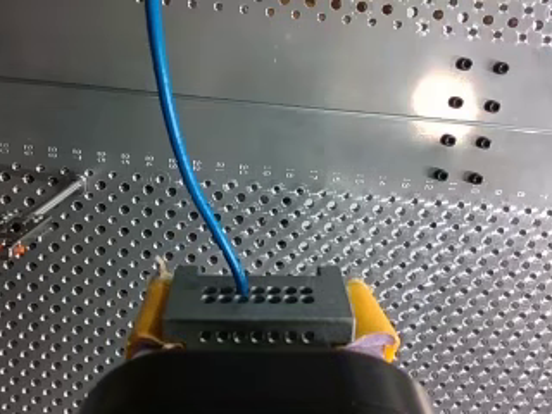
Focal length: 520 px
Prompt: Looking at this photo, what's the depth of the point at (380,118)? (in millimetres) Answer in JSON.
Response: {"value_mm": 435}

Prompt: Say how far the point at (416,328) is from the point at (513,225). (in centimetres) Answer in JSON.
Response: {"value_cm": 12.6}

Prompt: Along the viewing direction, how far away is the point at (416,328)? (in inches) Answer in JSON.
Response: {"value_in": 19.4}

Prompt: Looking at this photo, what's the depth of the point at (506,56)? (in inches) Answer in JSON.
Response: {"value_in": 16.8}

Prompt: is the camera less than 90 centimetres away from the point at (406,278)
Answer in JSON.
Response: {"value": true}

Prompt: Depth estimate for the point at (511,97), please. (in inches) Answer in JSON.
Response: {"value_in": 17.2}

